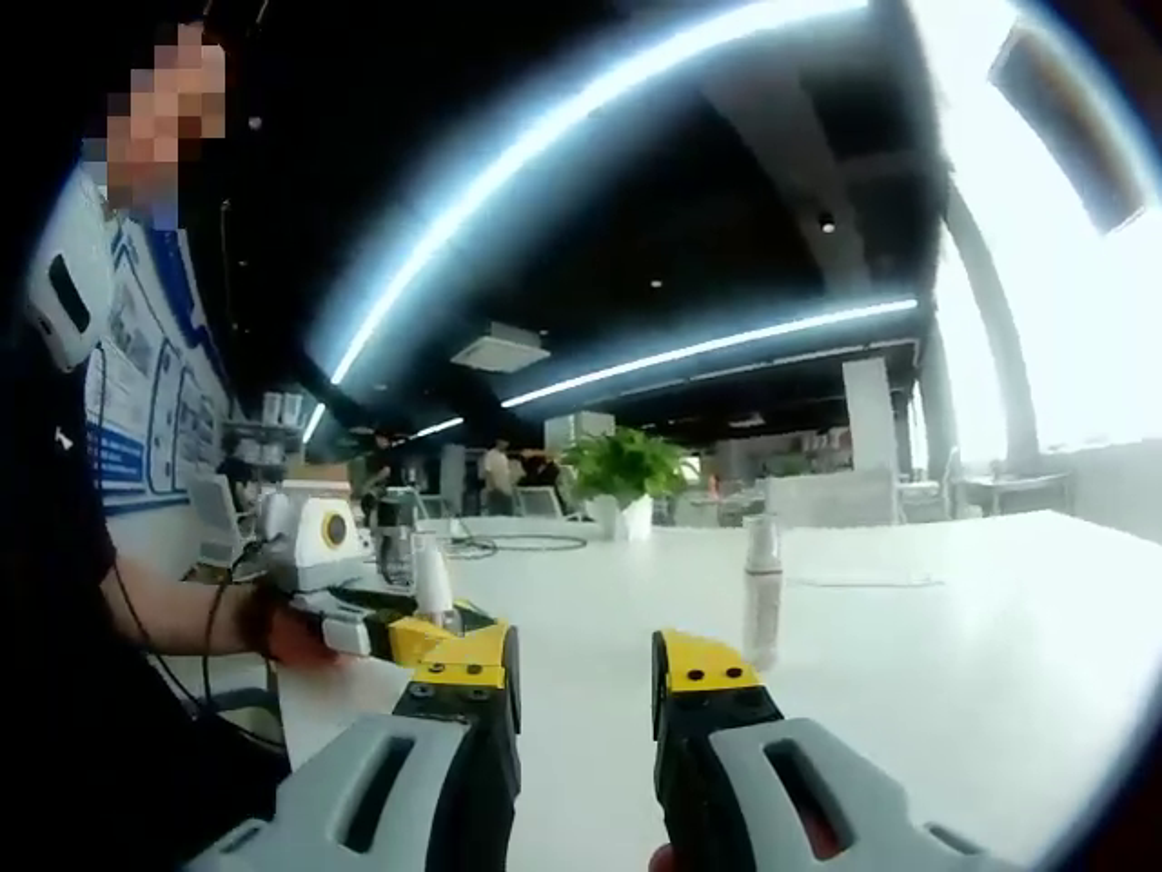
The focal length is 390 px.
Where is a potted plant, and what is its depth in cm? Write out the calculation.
Location: (627, 467)
Edges: (587, 499), (682, 462)
Size in the image = sqrt((682 - 587)^2 + (499 - 462)^2) = 102 px
Real size ≈ 26.9 cm
Depth = focal length * real size / size in the image = 390 * 26.9 / 102 = 102.9 cm
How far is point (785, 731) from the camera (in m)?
0.052
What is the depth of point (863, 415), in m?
4.357
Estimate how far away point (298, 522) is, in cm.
20.3
